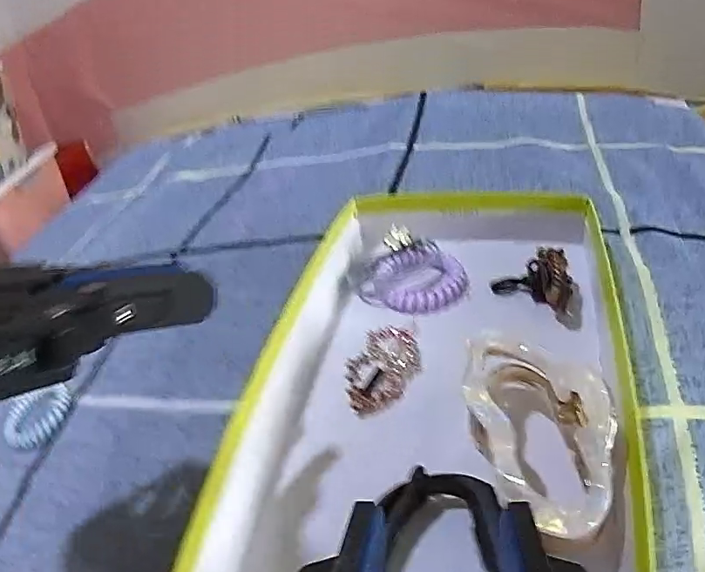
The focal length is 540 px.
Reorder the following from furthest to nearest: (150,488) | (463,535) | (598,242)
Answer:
(598,242)
(150,488)
(463,535)

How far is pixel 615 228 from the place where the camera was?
0.320 m

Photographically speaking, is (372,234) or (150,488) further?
(372,234)

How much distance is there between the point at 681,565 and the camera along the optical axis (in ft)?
0.464

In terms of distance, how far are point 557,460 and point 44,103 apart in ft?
7.402

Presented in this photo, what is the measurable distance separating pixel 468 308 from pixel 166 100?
1720 millimetres

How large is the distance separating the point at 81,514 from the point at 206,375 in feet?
0.334

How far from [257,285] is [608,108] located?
399 mm

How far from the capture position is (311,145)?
53.8 centimetres

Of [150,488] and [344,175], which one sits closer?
[150,488]

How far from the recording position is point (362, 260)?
334mm

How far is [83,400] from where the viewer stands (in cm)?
29.4

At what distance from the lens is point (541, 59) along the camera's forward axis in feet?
4.293

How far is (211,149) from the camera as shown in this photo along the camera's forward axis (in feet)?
2.015

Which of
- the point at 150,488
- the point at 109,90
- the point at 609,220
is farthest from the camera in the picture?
the point at 109,90

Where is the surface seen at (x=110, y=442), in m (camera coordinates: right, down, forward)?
(-0.133, 0.077, 0.259)

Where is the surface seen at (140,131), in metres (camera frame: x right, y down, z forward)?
(-0.775, -0.582, 1.793)

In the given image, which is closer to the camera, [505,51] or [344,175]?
[344,175]

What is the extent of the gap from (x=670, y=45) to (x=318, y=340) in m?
1.395

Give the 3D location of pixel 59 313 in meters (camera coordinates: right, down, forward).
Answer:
(-0.076, 0.004, 0.124)

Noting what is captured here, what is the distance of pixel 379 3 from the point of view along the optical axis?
1.345 m

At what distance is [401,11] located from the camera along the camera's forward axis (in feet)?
4.416

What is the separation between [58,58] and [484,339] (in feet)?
6.881
